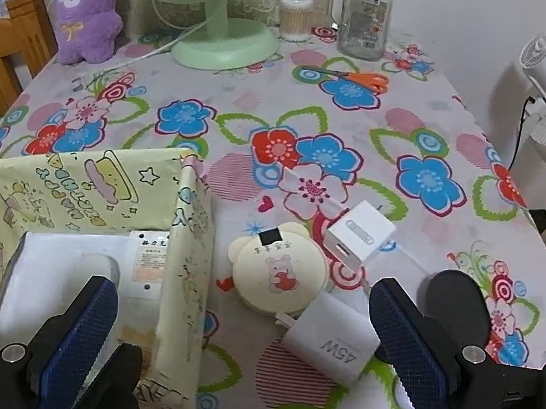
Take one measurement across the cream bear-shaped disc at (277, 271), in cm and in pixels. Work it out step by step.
True size ≈ 7.3 cm
Endpoints: (235, 286), (324, 256)
Size in pixels = sqrt((324 - 235)^2 + (286 - 256)^2) = 94 px
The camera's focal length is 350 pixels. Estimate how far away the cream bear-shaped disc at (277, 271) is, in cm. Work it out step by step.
Depth = focal length * true size / size in pixels = 350 * 7.3 / 94 = 27.2 cm
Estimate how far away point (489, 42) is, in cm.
57.2
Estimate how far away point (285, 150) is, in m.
0.358
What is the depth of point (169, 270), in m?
0.163
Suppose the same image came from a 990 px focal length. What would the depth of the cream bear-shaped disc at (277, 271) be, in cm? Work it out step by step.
Depth = focal length * true size / size in pixels = 990 * 7.3 / 94 = 76.9 cm
